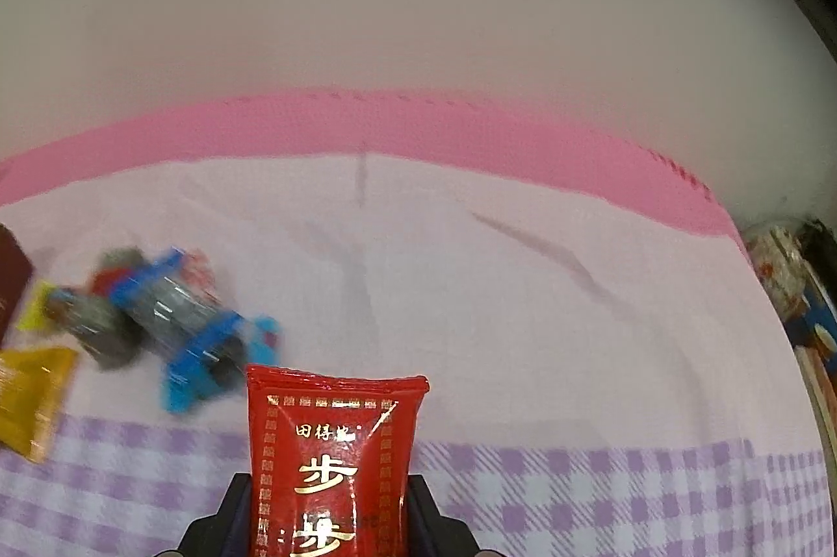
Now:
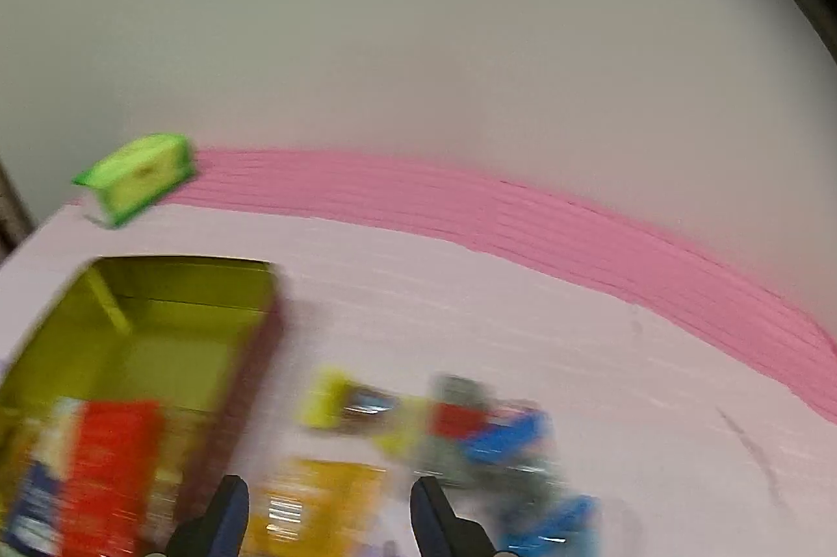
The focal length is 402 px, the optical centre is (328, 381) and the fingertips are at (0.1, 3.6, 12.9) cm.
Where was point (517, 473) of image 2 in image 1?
[157, 305]
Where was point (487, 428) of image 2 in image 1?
[129, 276]
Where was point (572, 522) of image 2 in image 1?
[224, 338]
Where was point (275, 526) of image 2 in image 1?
out of view
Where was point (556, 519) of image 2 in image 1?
[207, 339]
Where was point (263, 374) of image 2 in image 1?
[12, 308]
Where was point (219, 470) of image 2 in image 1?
out of view
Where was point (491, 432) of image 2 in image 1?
[133, 278]
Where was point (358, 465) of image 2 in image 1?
[52, 350]
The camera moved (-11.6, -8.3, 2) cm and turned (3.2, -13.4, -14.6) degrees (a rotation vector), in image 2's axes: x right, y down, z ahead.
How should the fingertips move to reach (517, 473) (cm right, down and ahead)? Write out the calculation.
Same point in image 1: (157, 305)
Lens distortion: too large to triangulate
Depth: about 16.3 cm
Right of the camera: about 8.5 cm
Down from the camera: about 4.1 cm
From the fingertips = (right, down, depth) - fingertips = (8.5, 4.1, 16.3) - (0.1, 3.6, 12.9) = (8.4, 0.5, 3.4) cm
Would the fingertips close on that exact spot? no
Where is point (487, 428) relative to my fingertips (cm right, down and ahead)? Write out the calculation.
Same point in image 1: (129, 276)
Lens distortion: too large to triangulate
Depth: about 18.0 cm
Right of the camera: about 7.6 cm
Down from the camera: about 2.2 cm
From the fingertips = (right, down, depth) - fingertips = (7.6, 2.2, 18.0) - (0.1, 3.6, 12.9) = (7.5, -1.4, 5.1) cm
Would the fingertips close on that exact spot? no
